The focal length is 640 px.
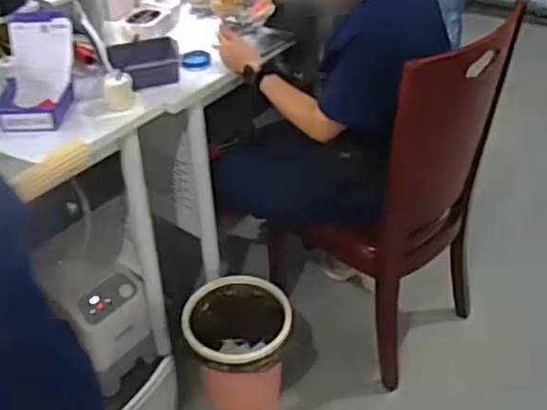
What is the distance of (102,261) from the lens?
171.8 centimetres

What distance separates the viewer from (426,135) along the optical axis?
4.847 feet

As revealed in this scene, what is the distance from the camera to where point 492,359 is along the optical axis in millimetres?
1697

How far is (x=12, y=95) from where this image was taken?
150.3cm

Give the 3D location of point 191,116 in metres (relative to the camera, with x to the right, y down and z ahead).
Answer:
(-0.209, -0.226, 1.611)

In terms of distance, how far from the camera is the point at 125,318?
1.798 m

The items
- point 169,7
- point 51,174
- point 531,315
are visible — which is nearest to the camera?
point 51,174

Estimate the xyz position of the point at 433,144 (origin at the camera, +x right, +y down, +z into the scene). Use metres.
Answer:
(0.359, -0.143, 1.512)

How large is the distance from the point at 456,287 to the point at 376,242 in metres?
0.509

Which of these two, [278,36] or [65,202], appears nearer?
[65,202]

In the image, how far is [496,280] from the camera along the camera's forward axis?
1857 millimetres

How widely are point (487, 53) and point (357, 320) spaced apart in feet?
3.228

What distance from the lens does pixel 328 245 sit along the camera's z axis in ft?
5.952

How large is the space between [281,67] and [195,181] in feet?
1.265

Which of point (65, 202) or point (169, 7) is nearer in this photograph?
point (65, 202)

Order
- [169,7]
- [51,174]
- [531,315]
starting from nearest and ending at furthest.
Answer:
[51,174] < [531,315] < [169,7]

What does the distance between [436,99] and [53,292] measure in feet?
3.354

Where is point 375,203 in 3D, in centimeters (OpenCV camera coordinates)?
(24.6, -0.8, 162.2)

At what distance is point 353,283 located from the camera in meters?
2.177

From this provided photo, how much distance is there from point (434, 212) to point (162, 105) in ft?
2.520

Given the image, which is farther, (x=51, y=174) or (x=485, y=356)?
(x=485, y=356)

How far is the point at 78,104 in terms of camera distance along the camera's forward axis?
157.6 centimetres

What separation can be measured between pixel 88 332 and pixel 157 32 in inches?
33.19
